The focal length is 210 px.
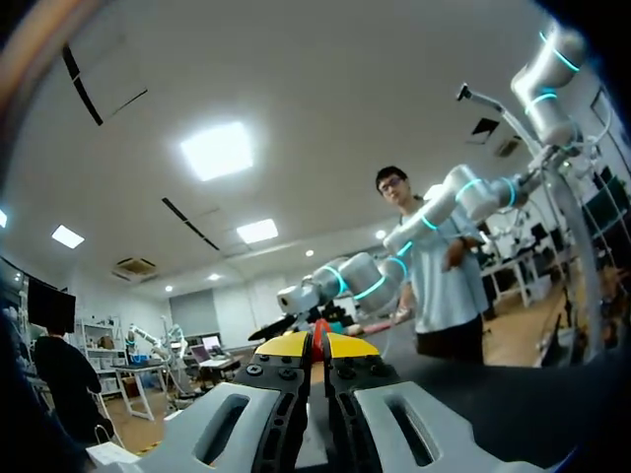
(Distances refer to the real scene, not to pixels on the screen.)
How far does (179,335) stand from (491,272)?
5348mm

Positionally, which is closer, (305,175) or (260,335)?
(260,335)

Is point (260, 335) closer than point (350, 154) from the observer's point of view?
Yes

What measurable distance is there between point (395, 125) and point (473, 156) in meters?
2.254

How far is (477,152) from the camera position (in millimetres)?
2814

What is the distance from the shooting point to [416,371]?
1.652 feet

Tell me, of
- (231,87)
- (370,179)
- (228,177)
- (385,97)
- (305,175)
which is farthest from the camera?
(370,179)

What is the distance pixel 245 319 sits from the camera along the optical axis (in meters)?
4.934

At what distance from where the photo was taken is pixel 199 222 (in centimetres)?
258.3

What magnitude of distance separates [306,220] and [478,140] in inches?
133.90

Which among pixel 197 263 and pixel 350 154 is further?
pixel 197 263

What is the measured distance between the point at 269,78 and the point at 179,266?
149.42 inches

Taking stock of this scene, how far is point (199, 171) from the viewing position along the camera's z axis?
5.708 ft

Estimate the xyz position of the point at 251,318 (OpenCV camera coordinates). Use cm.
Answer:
(-176.2, 193.8, 494.3)

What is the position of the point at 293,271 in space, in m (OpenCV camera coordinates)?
(-0.694, 0.717, 5.308)

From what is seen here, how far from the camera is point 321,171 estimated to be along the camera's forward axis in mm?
2537

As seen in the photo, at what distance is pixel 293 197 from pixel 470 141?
3.076 metres

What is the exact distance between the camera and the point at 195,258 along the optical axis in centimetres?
349.8

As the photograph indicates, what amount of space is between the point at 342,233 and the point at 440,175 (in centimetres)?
237.8

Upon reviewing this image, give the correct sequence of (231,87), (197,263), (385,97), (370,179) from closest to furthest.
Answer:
1. (231,87)
2. (385,97)
3. (370,179)
4. (197,263)

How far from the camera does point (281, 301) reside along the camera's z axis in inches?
20.44

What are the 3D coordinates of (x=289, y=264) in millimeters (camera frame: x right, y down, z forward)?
(-784, 532, 5239)

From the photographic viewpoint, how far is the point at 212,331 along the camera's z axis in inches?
189.81
